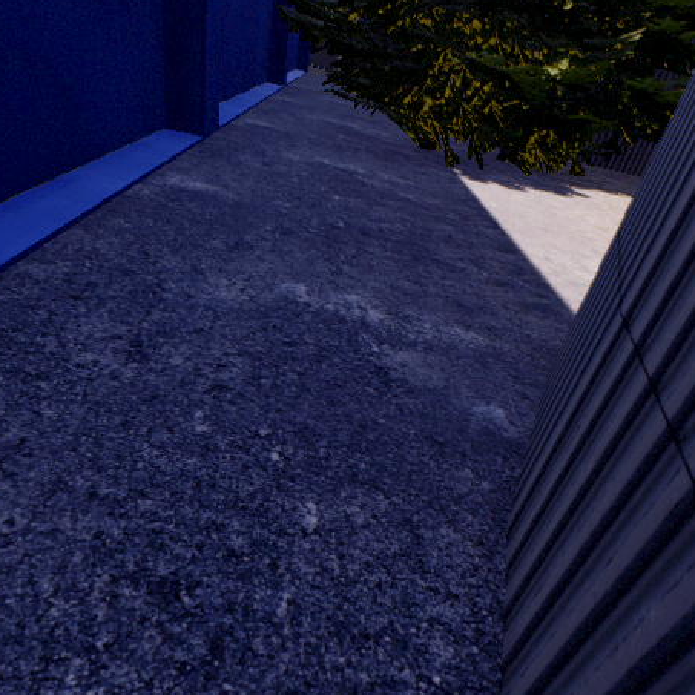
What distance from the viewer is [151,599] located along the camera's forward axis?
4.76 ft

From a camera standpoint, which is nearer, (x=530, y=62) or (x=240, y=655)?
(x=240, y=655)

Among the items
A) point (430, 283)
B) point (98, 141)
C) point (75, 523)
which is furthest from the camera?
point (98, 141)

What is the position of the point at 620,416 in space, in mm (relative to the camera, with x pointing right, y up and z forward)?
(699, -179, 1206)

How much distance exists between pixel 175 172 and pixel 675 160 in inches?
194

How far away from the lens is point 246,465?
1.99 meters

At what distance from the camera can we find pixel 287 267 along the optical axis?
383 centimetres

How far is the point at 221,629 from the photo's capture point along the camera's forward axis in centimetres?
140

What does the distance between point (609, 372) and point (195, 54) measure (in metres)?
6.95

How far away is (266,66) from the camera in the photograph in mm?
15158

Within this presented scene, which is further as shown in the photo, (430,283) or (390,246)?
(390,246)

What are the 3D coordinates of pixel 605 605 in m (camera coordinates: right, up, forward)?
(0.54, -0.54, 0.95)

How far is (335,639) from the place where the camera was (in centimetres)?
143

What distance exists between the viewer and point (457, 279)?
14.1ft

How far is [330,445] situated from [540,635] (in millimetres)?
1166

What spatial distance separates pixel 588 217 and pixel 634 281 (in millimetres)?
7458

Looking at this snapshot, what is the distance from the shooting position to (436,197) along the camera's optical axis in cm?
699

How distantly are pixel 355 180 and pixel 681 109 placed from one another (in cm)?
508

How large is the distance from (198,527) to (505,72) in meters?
8.37

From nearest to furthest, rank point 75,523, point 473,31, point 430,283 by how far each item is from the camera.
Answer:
point 75,523 → point 430,283 → point 473,31

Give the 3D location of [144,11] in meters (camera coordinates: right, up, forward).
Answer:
(-2.22, 3.68, 5.88)

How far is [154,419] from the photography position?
2.13 metres

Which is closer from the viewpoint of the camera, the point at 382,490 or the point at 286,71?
the point at 382,490
